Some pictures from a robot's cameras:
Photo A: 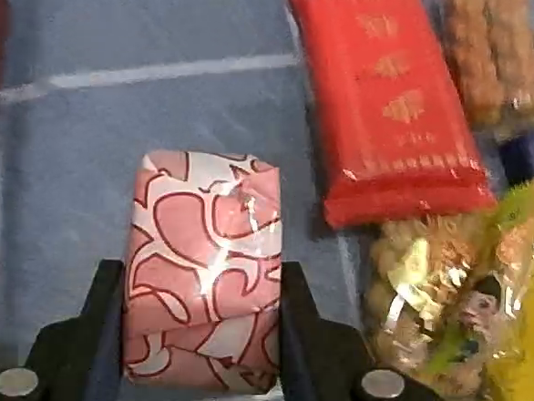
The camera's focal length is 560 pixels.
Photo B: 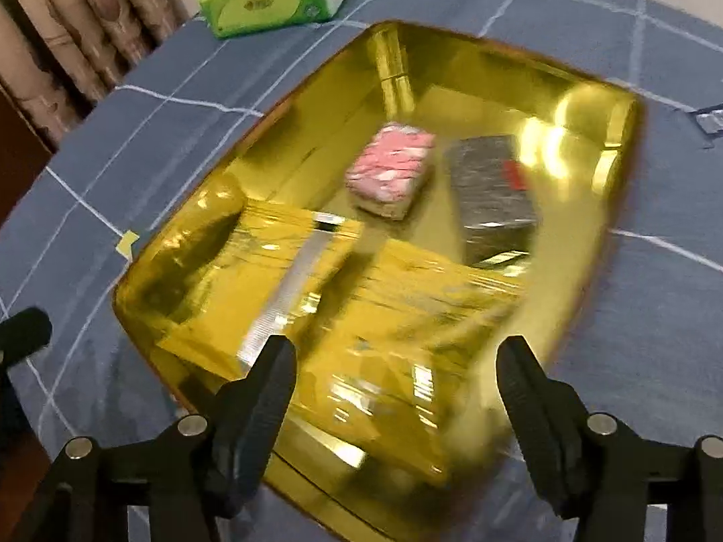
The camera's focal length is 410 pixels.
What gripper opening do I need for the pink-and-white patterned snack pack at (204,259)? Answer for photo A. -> 3.2 cm.
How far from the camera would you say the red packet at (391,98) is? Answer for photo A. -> 19.6 cm.
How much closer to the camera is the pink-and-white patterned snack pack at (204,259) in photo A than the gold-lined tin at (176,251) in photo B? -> 7.4 cm.
